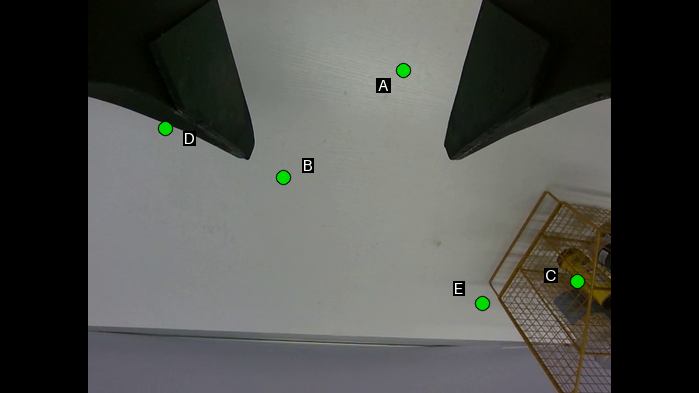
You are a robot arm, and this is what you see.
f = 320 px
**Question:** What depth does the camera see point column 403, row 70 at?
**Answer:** 39.8 centimeters

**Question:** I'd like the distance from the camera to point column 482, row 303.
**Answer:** 66.2 centimeters

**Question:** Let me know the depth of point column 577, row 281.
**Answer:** 52.5 centimeters

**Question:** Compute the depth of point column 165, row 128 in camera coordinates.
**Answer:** 39.5 centimeters

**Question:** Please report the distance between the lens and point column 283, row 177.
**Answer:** 45.2 centimeters

